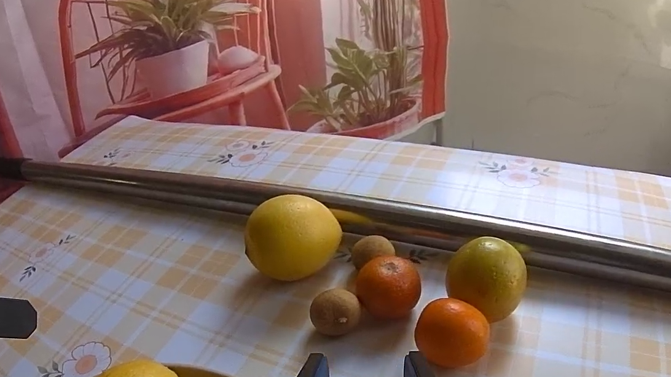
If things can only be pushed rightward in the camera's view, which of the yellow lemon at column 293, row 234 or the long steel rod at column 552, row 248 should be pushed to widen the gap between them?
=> the long steel rod
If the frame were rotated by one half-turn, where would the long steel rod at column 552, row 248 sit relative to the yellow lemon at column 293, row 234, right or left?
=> left
